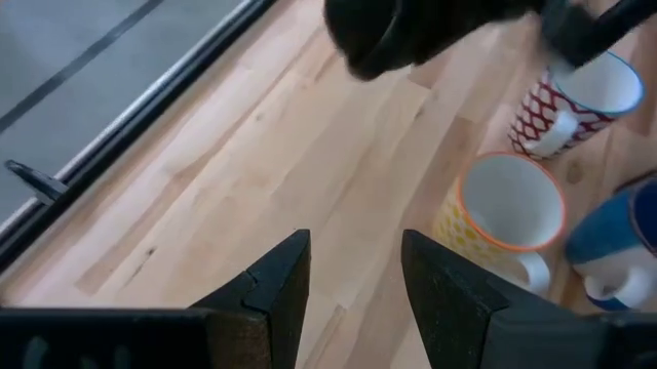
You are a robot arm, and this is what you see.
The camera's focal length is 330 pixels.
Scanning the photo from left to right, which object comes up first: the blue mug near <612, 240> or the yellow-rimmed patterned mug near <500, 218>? The yellow-rimmed patterned mug.
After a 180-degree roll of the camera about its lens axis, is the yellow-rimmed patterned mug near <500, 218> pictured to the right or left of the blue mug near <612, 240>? Right.
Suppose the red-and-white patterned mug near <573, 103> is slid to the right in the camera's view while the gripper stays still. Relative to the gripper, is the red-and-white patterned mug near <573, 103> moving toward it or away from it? Away from it.
